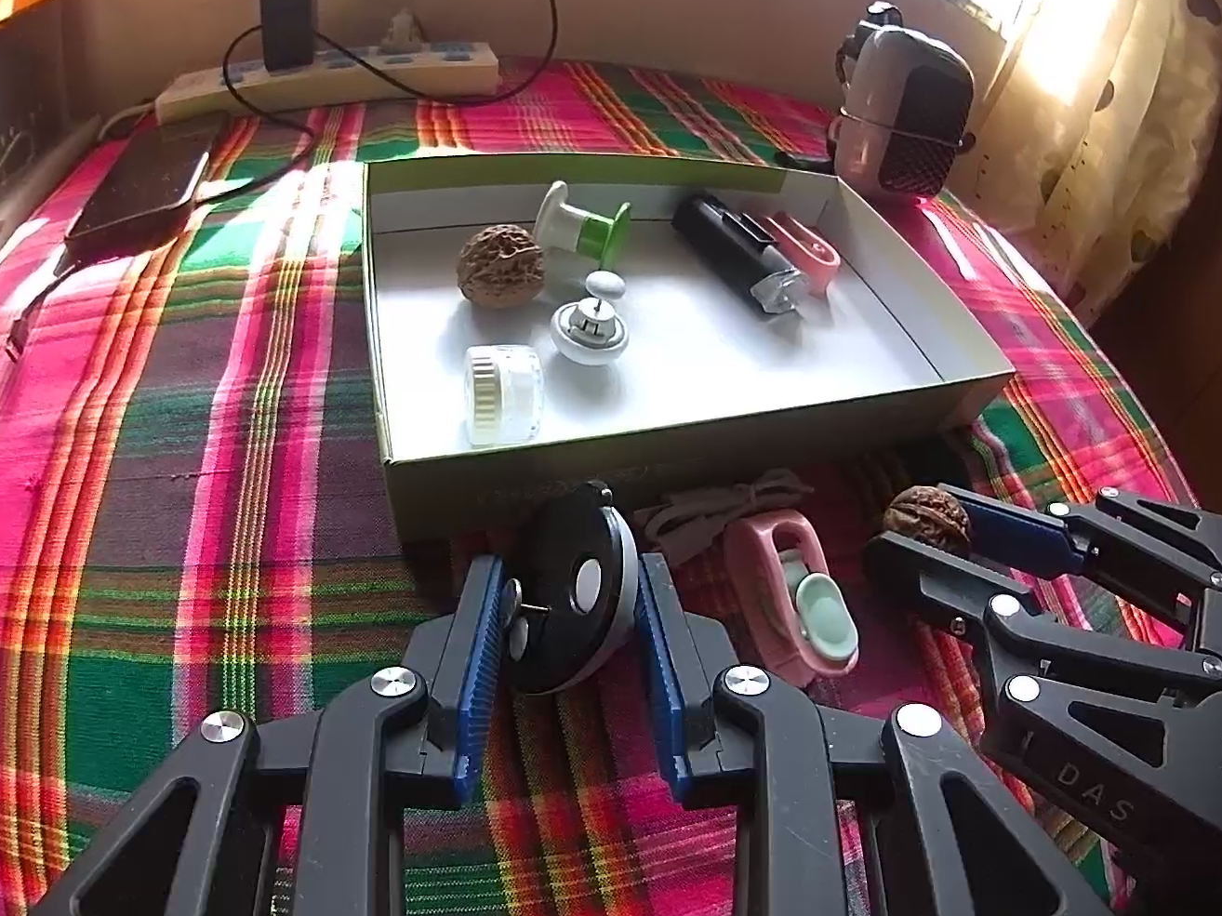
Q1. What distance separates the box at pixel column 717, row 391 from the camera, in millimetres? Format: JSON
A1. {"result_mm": 194}

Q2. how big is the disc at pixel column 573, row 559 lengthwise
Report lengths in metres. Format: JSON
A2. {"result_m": 0.041}

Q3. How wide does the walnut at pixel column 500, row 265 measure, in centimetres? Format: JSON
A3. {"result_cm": 2.9}

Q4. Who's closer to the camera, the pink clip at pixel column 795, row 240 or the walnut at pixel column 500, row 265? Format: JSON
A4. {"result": "walnut"}

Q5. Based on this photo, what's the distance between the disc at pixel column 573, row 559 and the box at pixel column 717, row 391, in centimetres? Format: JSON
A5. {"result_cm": 10.1}

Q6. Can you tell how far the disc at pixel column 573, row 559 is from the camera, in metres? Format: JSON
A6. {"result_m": 0.116}

